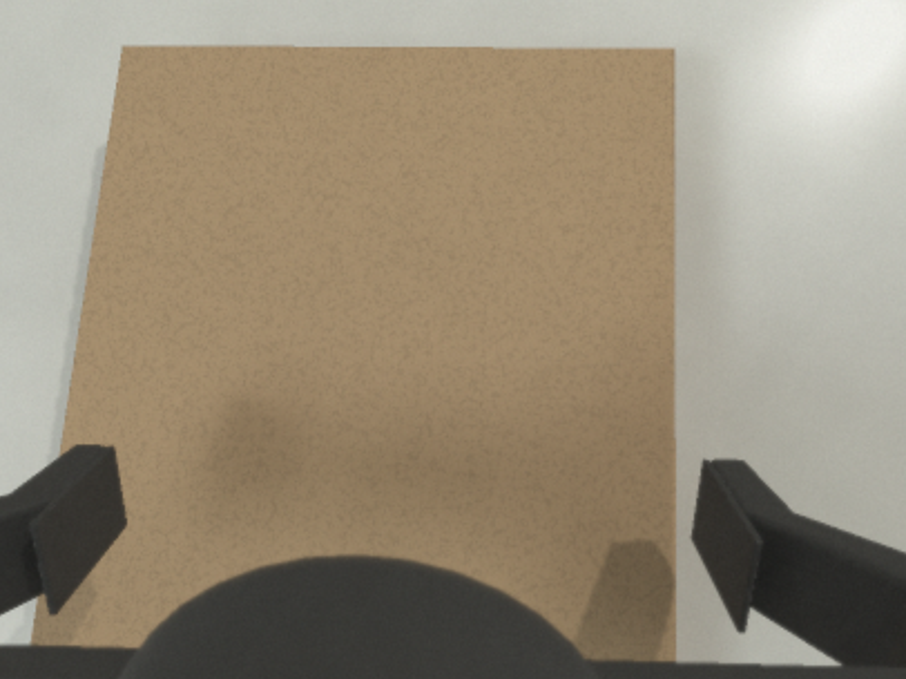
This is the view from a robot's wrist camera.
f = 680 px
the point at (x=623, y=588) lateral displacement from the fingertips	2 inches to the right
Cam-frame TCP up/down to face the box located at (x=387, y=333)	up
